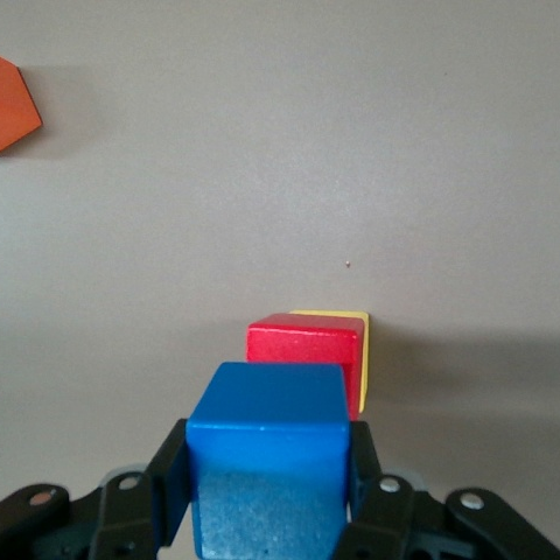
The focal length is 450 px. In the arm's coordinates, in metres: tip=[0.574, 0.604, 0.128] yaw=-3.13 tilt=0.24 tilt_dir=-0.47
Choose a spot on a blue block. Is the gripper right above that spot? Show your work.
Blue block: at (267, 450)
Where the gripper would land: (275, 446)
Offset right in the image ≈ 0.004 m
Offset up in the image ≈ 0.007 m
Image right, in the arm's axes = (cos(yaw), sin(yaw)) = (cos(-3.13), sin(-3.13)) = (-1.000, -0.012)
Image up, in the arm's axes = (-sin(yaw), cos(yaw)) = (0.012, -1.000)
Move = offset right × image right + offset up × image up = 0.004 × (-1.000, -0.012) + 0.007 × (0.012, -1.000) = (-0.004, -0.007) m
Goal = tip + move = (0.574, 0.604) + (-0.004, -0.007) = (0.570, 0.597) m
Length of the move = √((-0.004)² + (-0.007)²) = 0.008 m
Lined up (within 0.02 m)? 0.008 < 0.02, so yes
